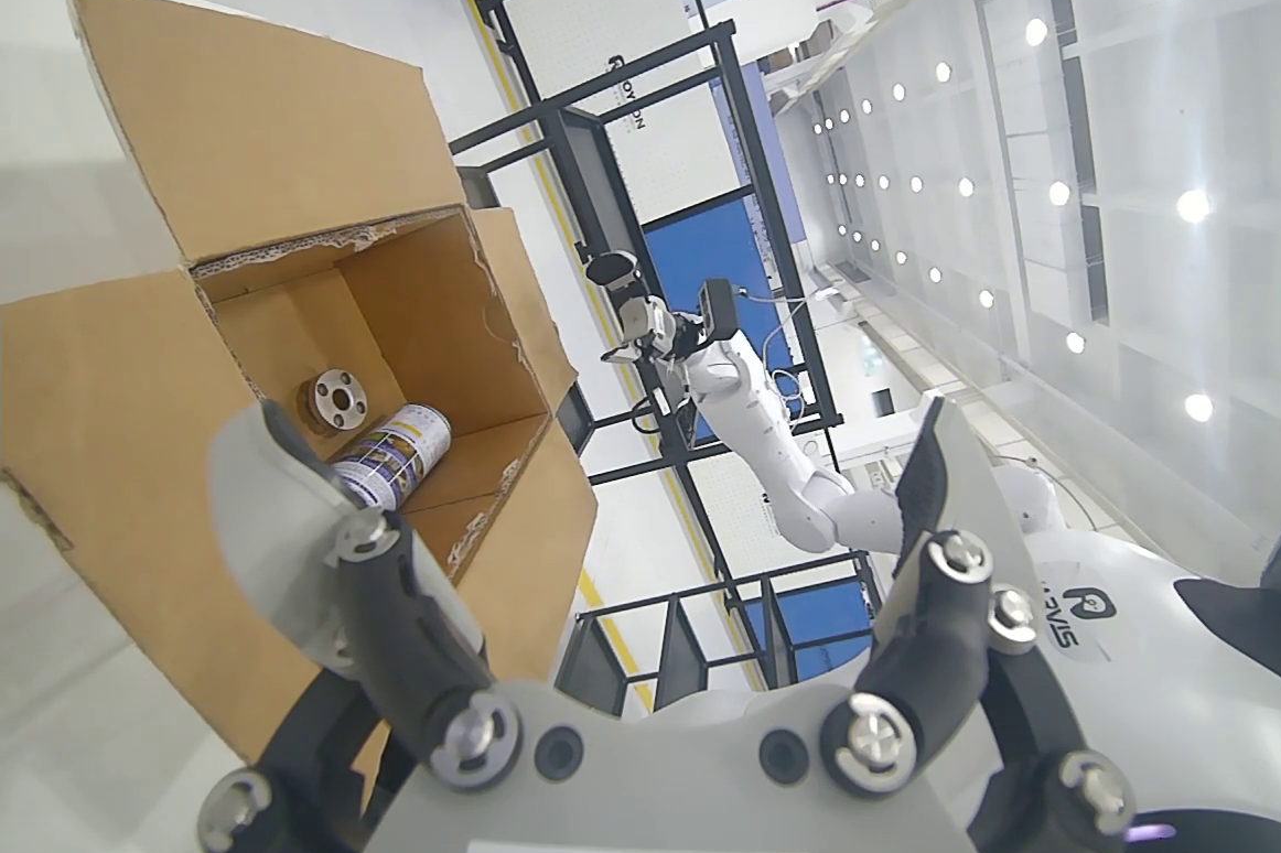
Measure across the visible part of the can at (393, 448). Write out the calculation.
Real span ≈ 6.4 cm
Edge pixels: (373, 428), (423, 478)
Span in pixels = √((423 - 373)² + (478 - 428)²) = 71 px
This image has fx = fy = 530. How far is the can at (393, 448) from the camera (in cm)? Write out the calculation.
Depth = focal length · real span / span in pixels = 530 · 6.4 / 71 = 47.8 cm
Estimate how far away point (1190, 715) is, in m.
0.303
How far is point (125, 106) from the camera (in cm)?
20.3
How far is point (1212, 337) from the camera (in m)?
3.731
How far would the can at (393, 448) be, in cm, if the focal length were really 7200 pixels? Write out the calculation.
Depth = focal length · real span / span in pixels = 7200 · 6.4 / 71 = 649.0 cm
